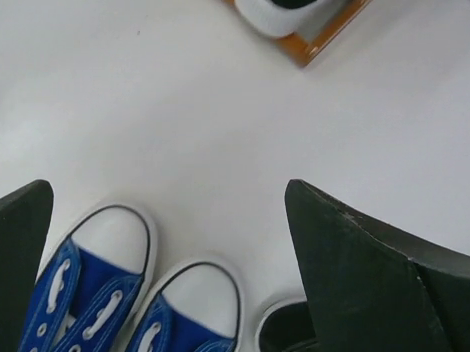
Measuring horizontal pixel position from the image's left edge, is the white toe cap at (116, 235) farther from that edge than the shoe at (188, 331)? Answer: no
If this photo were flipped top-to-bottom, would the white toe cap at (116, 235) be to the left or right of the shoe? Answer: left
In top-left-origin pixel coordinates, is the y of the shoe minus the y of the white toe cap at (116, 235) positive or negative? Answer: positive
